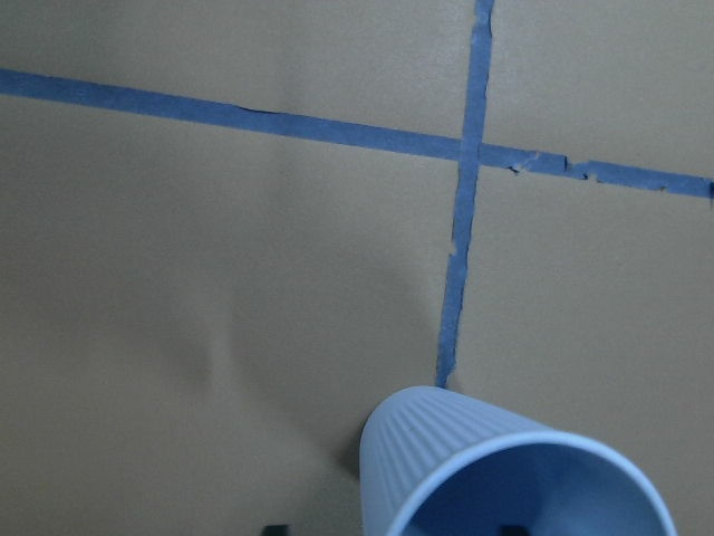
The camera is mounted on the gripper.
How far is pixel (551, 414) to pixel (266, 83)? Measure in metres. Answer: roughly 0.198m
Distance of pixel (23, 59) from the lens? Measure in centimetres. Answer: roughly 20.8cm
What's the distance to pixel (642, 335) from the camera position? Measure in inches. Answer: roughly 9.9in
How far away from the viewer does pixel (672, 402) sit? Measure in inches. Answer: roughly 10.0in
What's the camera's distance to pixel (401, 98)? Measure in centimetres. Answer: roughly 23.1cm
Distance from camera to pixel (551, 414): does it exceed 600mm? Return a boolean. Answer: false
